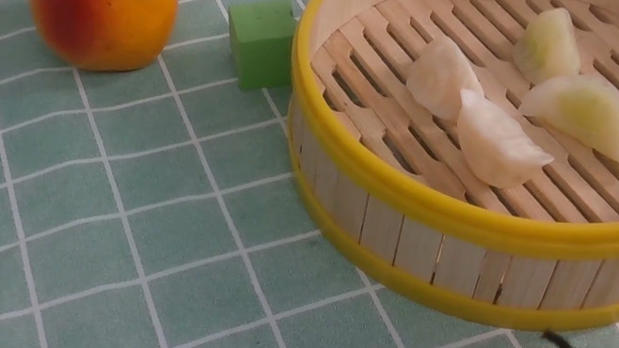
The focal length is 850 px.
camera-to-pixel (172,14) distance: 47.4 cm
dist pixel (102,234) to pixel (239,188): 7.2 cm
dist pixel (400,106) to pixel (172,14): 14.3 cm
